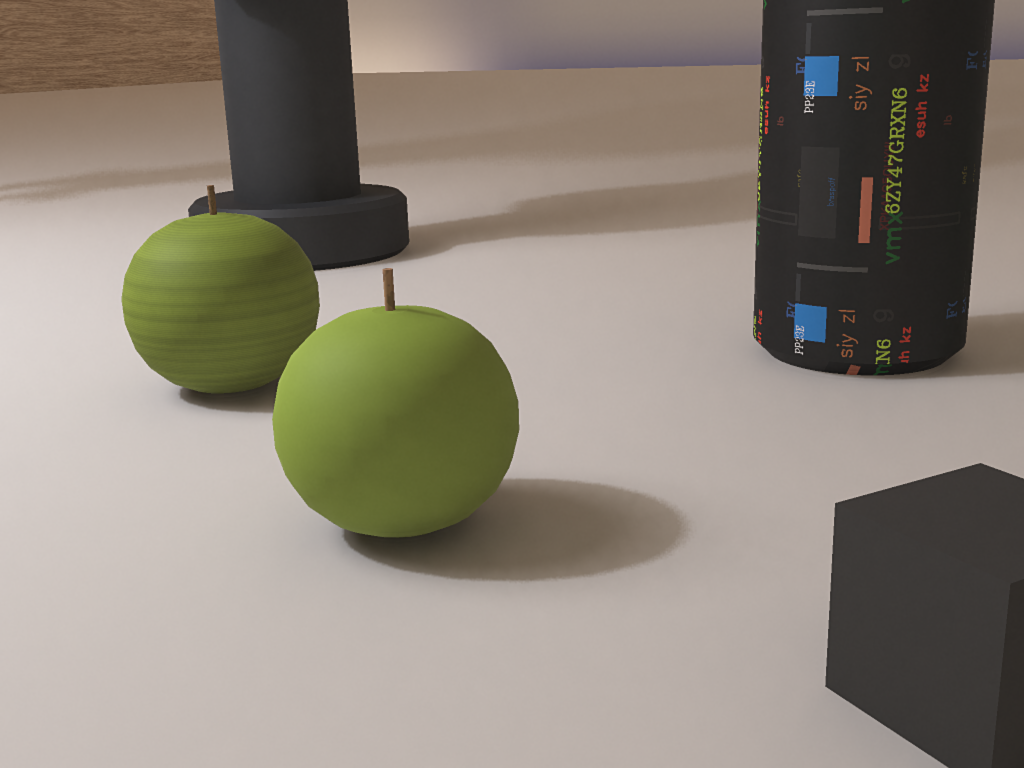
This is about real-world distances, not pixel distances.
dist pixel (524, 419) to pixel (905, 260)	0.143m
greater camera distance (pixel (742, 261), pixel (524, 419))	pixel (742, 261)
Distance (pixel (451, 502), pixel (41, 23))	4.558m
pixel (451, 502) camera range	0.268m
farther target (pixel (905, 260), pixel (141, 48))	pixel (141, 48)
farther from lens, pixel (41, 23) or pixel (713, 164)	pixel (41, 23)
